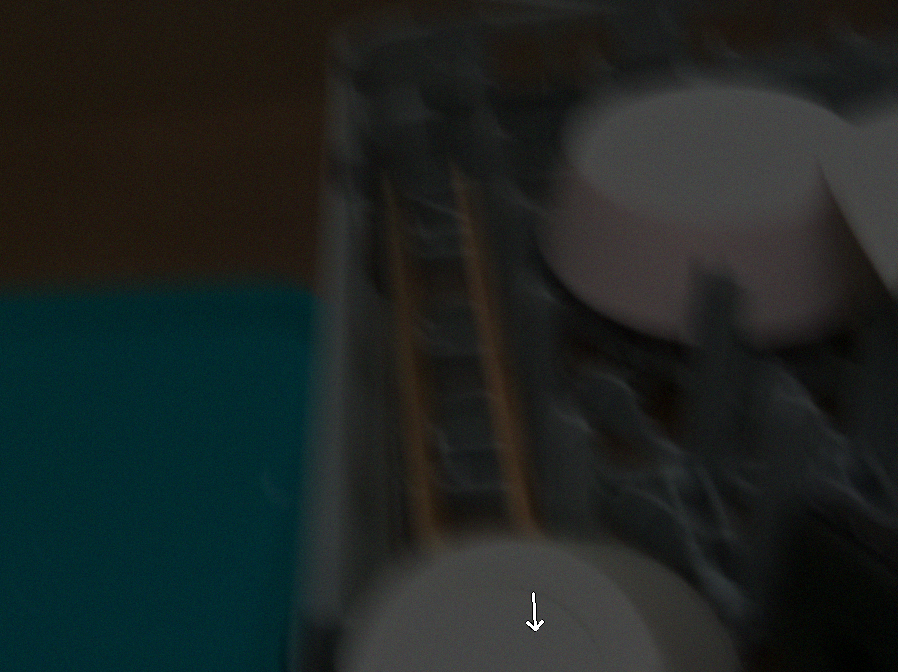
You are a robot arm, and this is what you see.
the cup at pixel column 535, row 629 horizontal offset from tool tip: 30 mm right
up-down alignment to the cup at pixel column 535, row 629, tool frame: 47 mm down
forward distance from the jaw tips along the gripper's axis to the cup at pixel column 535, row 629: 29 mm
